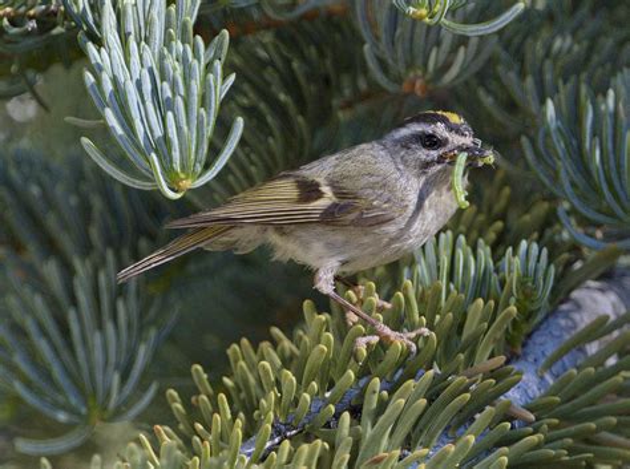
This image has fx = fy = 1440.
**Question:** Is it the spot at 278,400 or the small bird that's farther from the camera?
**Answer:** small bird

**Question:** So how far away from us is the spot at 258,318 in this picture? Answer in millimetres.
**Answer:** 308

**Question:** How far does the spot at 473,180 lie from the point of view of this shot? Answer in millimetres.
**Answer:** 314

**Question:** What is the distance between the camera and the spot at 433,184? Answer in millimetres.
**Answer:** 353

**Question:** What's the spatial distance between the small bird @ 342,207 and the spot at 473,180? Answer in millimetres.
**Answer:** 47

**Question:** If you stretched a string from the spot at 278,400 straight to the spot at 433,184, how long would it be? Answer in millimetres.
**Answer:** 128

